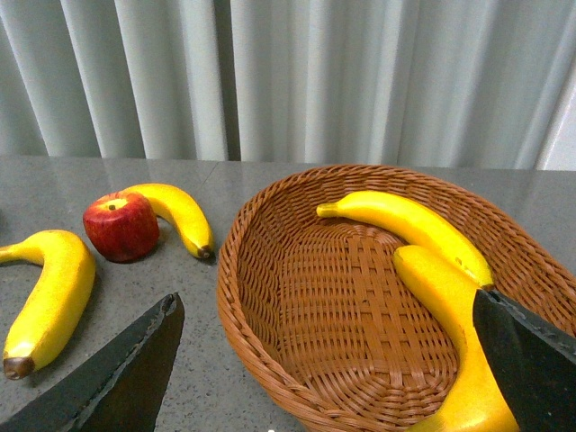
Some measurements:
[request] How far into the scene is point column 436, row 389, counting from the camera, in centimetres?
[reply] The depth is 23.6 centimetres.
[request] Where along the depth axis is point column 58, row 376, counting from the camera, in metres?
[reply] Close to 0.255 metres.
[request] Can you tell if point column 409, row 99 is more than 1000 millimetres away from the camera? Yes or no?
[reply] No.
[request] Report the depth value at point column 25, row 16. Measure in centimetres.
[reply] Around 53.9 centimetres.
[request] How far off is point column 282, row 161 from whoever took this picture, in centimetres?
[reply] I'd estimate 66.2 centimetres.
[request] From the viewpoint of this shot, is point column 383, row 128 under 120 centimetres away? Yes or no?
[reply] Yes.
